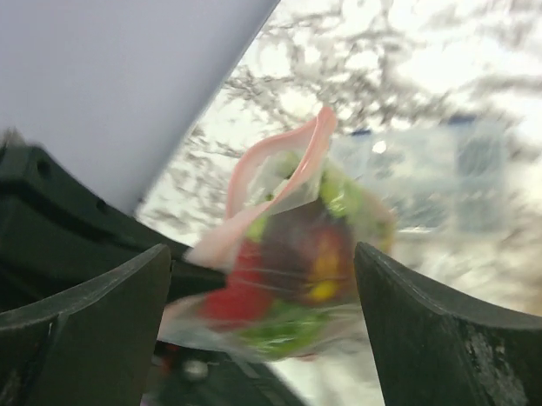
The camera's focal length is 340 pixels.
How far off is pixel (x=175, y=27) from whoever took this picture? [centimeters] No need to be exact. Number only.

64

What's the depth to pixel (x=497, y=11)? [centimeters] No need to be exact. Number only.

46

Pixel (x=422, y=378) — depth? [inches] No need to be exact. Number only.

3

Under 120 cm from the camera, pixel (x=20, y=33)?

yes

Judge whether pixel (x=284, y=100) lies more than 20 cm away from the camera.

yes

